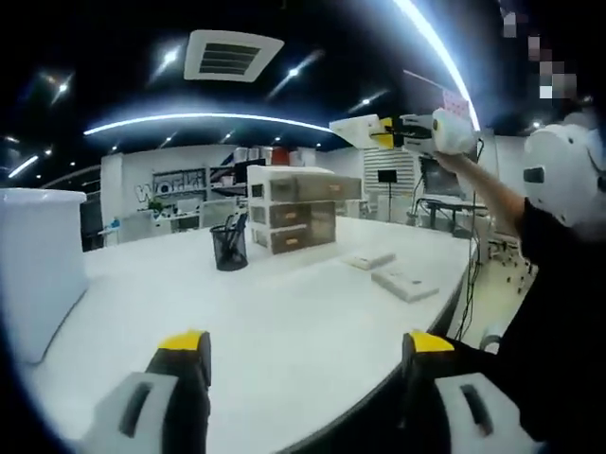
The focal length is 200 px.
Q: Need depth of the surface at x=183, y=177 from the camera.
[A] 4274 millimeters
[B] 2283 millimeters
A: A
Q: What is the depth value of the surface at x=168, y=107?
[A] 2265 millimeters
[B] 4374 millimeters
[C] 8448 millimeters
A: A
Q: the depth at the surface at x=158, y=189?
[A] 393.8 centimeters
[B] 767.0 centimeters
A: A
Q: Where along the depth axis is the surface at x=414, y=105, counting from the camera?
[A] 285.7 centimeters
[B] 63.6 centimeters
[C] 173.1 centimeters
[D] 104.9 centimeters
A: A
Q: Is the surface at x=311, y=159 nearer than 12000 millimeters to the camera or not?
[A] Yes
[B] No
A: A
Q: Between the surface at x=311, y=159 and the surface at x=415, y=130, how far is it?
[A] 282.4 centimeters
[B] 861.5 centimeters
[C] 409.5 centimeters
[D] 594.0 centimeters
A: D
